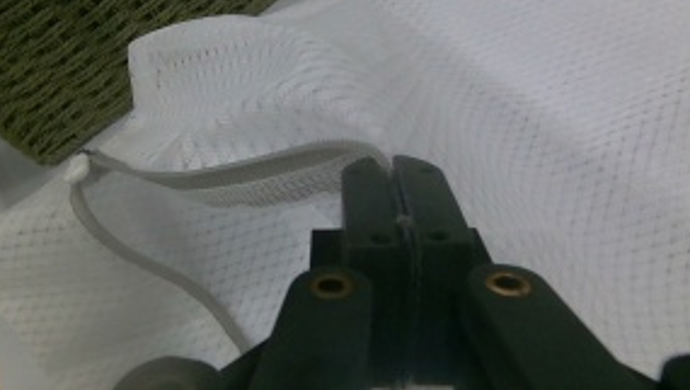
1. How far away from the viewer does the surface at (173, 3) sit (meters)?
Close to 0.32 m.
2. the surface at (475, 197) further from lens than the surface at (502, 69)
No.
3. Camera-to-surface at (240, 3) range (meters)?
Roughly 0.35 m from the viewpoint.
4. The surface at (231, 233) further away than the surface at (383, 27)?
No.
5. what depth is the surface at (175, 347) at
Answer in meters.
I'd estimate 0.24 m.
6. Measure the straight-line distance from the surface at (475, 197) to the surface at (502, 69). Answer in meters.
It's about 0.08 m.
